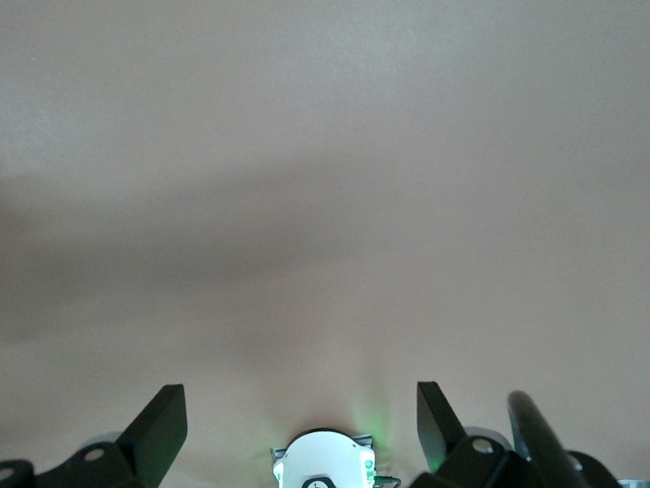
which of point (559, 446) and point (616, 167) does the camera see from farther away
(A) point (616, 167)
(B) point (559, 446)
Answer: A
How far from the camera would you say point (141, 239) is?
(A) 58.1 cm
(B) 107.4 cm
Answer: A
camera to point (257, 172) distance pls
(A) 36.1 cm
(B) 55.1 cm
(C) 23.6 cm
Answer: B
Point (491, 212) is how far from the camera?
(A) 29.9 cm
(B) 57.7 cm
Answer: B
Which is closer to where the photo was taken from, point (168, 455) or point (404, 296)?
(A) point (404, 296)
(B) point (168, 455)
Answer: B
